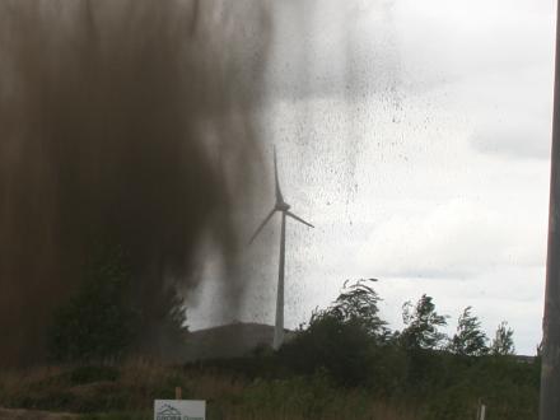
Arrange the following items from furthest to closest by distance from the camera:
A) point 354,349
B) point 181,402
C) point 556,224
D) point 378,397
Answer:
1. point 354,349
2. point 378,397
3. point 181,402
4. point 556,224

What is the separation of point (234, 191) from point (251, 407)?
31.3 m

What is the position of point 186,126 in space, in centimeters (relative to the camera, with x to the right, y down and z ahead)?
(-398, -356, 6363)

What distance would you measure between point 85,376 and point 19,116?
56.6 ft

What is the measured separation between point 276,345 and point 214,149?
29.3 feet

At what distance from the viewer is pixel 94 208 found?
2484 inches

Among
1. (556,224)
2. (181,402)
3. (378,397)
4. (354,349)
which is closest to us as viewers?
(556,224)

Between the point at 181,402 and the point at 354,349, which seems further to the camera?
the point at 354,349

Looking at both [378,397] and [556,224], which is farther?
[378,397]

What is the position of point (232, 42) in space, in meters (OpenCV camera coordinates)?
(-2.02, -7.09, 63.31)

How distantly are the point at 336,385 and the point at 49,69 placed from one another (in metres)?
18.7

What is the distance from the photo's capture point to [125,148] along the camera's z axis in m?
63.3

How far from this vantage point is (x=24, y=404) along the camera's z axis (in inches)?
1690

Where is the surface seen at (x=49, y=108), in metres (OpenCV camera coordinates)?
(-9.77, -4.30, 62.73)

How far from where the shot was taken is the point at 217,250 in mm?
63468

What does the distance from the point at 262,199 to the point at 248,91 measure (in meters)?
4.78

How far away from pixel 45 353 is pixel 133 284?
19.4 feet

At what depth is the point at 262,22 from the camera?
62.1 m

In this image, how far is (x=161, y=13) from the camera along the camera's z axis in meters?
63.4

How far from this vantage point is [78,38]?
6291 centimetres

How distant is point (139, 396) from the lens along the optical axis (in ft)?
148

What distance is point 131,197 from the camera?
63.1 meters

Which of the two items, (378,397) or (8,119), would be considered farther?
(8,119)
